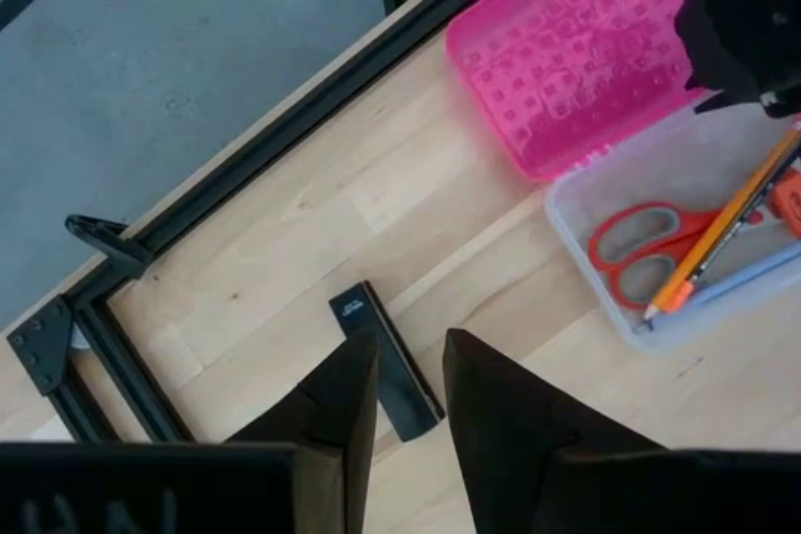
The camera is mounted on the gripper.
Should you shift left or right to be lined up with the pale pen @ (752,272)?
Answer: right
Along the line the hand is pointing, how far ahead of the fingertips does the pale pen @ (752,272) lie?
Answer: roughly 22.8 cm
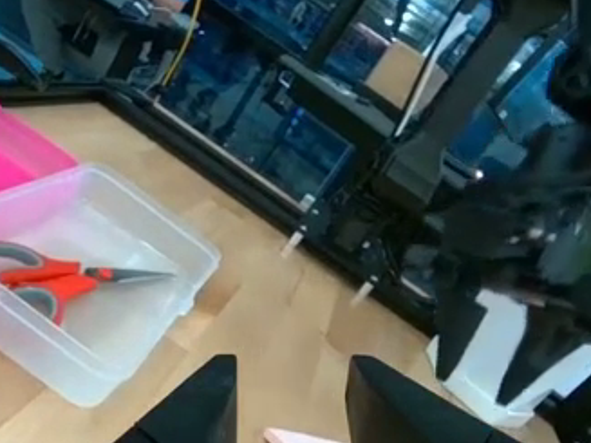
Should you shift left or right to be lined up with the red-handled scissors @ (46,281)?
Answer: left
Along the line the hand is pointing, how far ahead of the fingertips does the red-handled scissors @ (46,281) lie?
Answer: roughly 25.2 cm
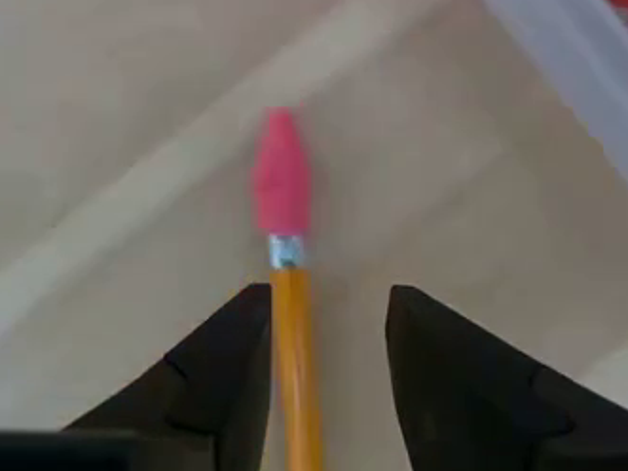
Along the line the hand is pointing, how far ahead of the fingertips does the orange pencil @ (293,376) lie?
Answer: roughly 1.1 cm
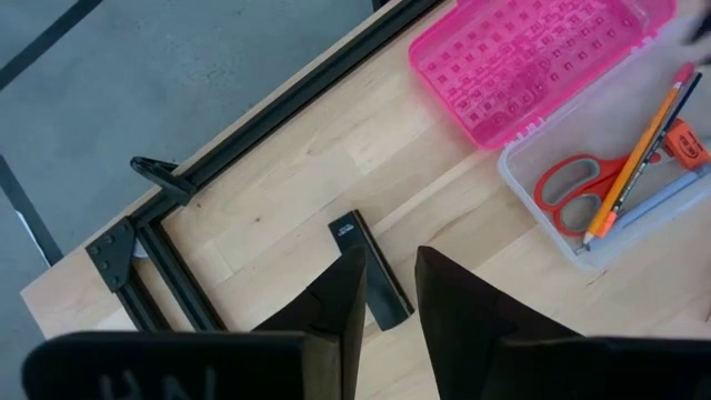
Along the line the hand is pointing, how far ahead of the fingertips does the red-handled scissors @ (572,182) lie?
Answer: roughly 24.5 cm
